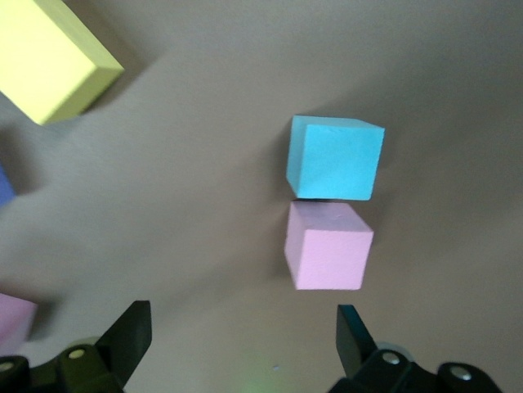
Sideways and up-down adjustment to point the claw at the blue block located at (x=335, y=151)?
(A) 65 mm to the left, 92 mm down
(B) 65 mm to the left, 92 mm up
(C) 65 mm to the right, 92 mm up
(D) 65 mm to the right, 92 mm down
C
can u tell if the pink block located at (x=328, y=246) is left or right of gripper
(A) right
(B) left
A
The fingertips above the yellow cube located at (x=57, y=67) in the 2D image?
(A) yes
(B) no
B
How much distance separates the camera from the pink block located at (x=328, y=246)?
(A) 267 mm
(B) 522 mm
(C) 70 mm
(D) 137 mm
A
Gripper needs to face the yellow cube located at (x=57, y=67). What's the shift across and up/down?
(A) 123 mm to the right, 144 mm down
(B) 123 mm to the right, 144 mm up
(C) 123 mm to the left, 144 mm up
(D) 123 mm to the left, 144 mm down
C
